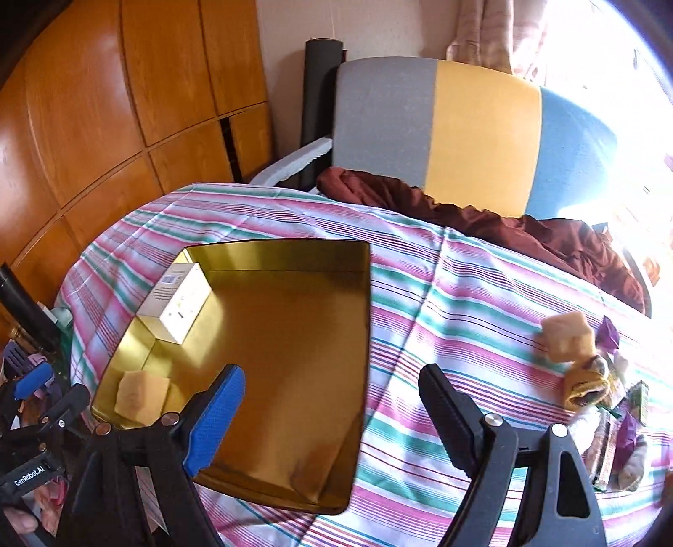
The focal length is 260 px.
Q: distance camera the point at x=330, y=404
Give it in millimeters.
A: 226
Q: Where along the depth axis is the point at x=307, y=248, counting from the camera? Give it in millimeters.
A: 321
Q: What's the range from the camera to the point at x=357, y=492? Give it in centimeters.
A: 16.7
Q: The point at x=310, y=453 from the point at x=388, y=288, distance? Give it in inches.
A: 8.2
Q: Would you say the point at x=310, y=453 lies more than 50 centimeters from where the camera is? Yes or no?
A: no
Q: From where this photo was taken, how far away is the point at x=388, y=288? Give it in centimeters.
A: 31.3
